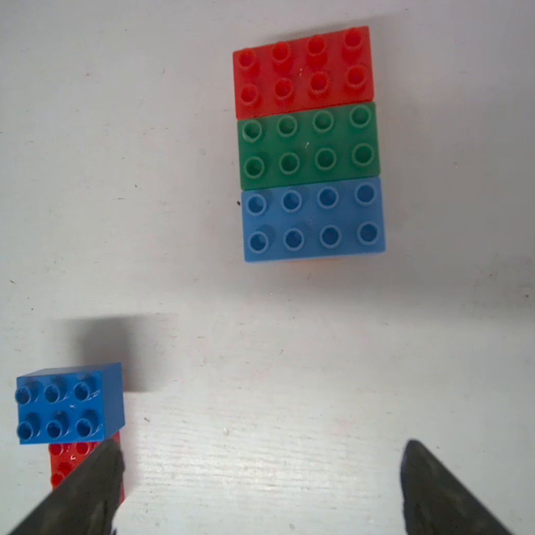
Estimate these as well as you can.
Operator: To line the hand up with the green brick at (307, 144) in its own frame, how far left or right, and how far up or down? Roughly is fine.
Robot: Right: 2 centimeters, then up: 6 centimeters.
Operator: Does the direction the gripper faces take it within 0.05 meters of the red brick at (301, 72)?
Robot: No.
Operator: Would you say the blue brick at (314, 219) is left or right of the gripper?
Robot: Right.
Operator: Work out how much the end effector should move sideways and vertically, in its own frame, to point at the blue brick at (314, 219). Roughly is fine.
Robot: Right: 3 centimeters, then up: 3 centimeters.
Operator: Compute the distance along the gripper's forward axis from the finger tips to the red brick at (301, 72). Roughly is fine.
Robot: About 12 centimeters.
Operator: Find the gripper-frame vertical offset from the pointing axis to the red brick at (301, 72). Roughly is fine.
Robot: Up: 9 centimeters.
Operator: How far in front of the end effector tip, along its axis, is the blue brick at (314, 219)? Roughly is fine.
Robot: About 9 centimeters.
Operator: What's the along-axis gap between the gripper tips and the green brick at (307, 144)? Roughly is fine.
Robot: About 10 centimeters.
